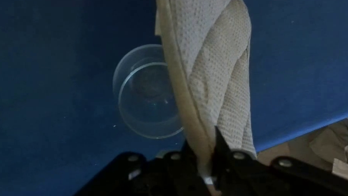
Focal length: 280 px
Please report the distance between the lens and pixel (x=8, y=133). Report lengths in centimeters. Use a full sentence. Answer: Pixel (x=8, y=133) appears at a camera distance of 34.9 cm.
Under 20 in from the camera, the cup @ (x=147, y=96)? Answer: yes
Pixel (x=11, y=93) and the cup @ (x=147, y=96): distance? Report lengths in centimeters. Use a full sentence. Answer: The vector from pixel (x=11, y=93) to the cup @ (x=147, y=96) has a length of 16.9 cm.
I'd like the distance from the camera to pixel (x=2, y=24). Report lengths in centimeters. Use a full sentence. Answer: Pixel (x=2, y=24) has a depth from the camera of 31.0 cm.
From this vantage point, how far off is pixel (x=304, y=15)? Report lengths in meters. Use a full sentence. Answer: Pixel (x=304, y=15) sits 0.350 m from the camera.
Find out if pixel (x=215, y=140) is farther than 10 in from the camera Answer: no
